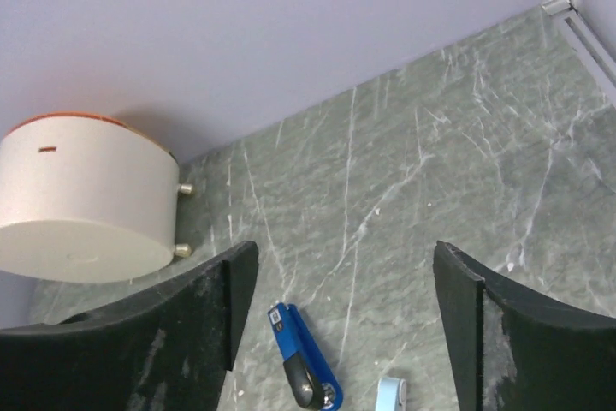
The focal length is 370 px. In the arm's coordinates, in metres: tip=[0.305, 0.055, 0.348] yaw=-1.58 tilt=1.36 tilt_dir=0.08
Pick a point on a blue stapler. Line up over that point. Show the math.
Blue stapler: at (313, 383)
Spot straight below the gripper: (463, 344)
Error right in the image ≈ -0.166 m
Error up in the image ≈ -0.042 m
Image right, in the arm's axes = (cos(yaw), sin(yaw)) = (cos(-1.58), sin(-1.58)) = (-0.009, -1.000)
Image up, in the arm's axes = (-sin(yaw), cos(yaw)) = (1.000, -0.009)
Move = error right * image right + error up * image up = -0.166 * (-0.009, -1.000) + (-0.042) * (1.000, -0.009) = (-0.041, 0.166) m
Target = tip + move = (0.305, 0.055) + (-0.041, 0.166) = (0.264, 0.221) m
Distance to move = sqrt((-0.041)^2 + 0.166^2) = 0.171 m
Lined up already (within 0.02 m)? 0.171 >= 0.02, so no
